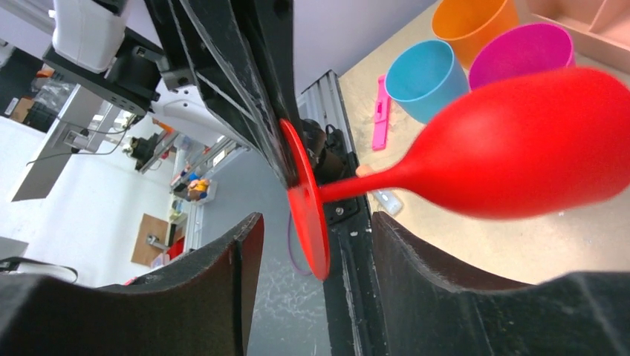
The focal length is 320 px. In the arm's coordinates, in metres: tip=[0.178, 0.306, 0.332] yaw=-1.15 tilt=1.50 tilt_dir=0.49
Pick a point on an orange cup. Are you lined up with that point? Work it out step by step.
Orange cup: pixel (471, 21)
Going straight down, the gripper lands at: (317, 216)
Offset right in the image ≈ 0.081 m
Offset up in the image ≈ 0.314 m
Image right, in the arm's axes = (cos(yaw), sin(yaw)) = (cos(-1.15), sin(-1.15)) = (0.408, -0.913)
Image up, in the arm's axes = (-sin(yaw), cos(yaw)) = (0.913, 0.408)
Move = offset right × image right + offset up × image up = 0.081 × (0.408, -0.913) + 0.314 × (0.913, 0.408) = (0.320, 0.054) m
New position = tip + move = (0.178, 0.306) + (0.320, 0.054) = (0.498, 0.360) m
Distance to move = √(0.320² + 0.054²) = 0.325 m
Lined up (within 0.02 m)? 0.325 ≥ 0.02, so no
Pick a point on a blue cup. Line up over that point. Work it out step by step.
Blue cup: pixel (425, 79)
Going straight down, the gripper lands at: (317, 216)
Offset right in the image ≈ 0.009 m
Offset up in the image ≈ 0.267 m
Image right, in the arm's axes = (cos(yaw), sin(yaw)) = (cos(-1.15), sin(-1.15)) = (0.408, -0.913)
Image up, in the arm's axes = (-sin(yaw), cos(yaw)) = (0.913, 0.408)
Move = offset right × image right + offset up × image up = 0.009 × (0.408, -0.913) + 0.267 × (0.913, 0.408) = (0.247, 0.101) m
New position = tip + move = (0.178, 0.306) + (0.247, 0.101) = (0.425, 0.407) m
Distance to move = √(0.247² + 0.101²) = 0.267 m
Lined up before moving (within 0.02 m)? 0.267 ≥ 0.02, so no
